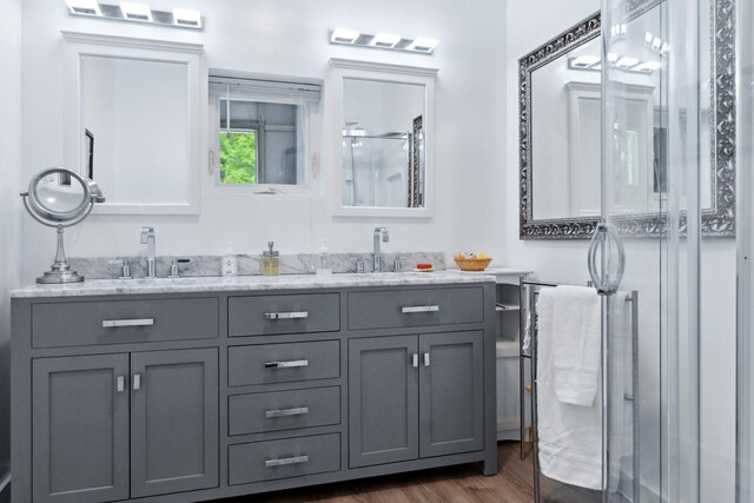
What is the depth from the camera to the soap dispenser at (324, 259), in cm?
247.7
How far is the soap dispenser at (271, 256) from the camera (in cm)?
236.5
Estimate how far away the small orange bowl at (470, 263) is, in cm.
253.7
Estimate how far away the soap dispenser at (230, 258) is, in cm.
233.2
